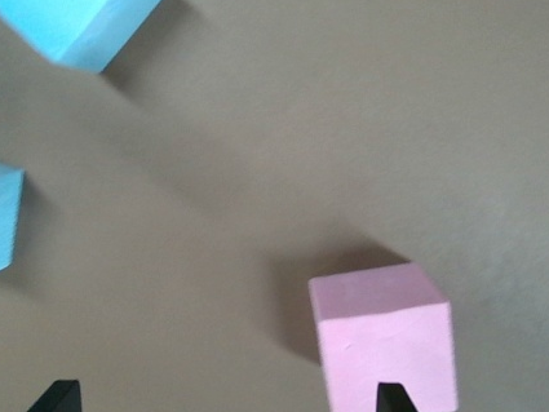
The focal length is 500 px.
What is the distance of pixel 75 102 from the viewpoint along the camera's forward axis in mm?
277

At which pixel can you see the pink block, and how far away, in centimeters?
[383, 342], 24.2 centimeters

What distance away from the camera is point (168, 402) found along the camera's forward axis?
314 millimetres

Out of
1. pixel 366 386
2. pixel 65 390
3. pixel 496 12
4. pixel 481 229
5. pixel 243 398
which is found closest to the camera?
pixel 65 390

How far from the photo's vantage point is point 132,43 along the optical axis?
10.66 inches

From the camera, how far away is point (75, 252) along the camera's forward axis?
0.294m

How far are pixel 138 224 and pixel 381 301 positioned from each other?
144 mm

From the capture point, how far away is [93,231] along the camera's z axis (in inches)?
11.48

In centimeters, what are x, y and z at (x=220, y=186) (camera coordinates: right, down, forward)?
(-3.1, -1.1, 28.7)

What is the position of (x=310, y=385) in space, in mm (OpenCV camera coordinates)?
(23, 113, 312)

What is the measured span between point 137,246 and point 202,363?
84mm

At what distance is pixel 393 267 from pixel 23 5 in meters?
0.228

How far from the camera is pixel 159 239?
29.3cm

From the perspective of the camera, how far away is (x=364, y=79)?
0.275 m

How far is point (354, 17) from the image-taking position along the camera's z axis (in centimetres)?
26.9

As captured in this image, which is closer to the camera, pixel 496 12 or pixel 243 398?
pixel 496 12

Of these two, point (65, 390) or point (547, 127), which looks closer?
point (65, 390)

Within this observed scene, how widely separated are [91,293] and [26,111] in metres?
0.112
